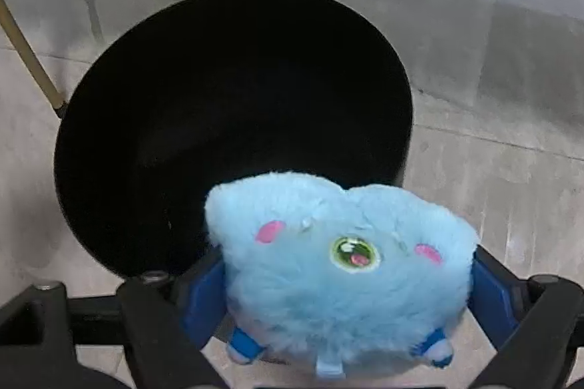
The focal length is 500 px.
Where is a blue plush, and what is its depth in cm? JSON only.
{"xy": [336, 277], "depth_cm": 10.7}
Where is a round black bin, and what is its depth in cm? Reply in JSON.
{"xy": [244, 81], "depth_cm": 39.7}
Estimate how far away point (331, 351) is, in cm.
10.4
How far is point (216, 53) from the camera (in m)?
0.368
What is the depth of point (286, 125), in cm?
43.1
